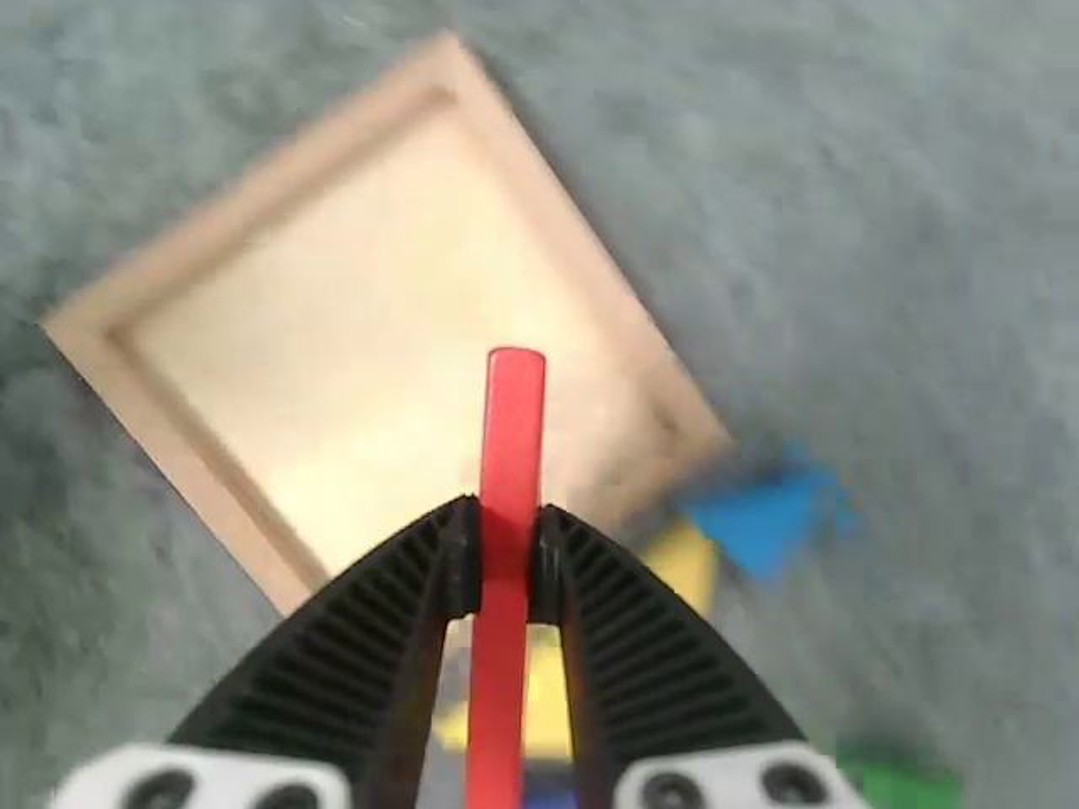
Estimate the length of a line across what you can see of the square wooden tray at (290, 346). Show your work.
Actual size ≈ 12.6 cm
Edges: (199, 513), (592, 233)
Size in the image = √((592 − 199)² + (513 − 233)²) = 483 px
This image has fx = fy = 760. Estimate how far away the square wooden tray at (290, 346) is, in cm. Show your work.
Distance from the camera = focal length × actual size / size in the image = 760 × 12.6 / 483 = 19.8 cm
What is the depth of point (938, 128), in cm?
21.4
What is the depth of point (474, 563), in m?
0.117
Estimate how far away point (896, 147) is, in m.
0.213
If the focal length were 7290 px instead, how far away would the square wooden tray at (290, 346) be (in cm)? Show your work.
Distance from the camera = focal length × actual size / size in the image = 7290 × 12.6 / 483 = 190.2 cm
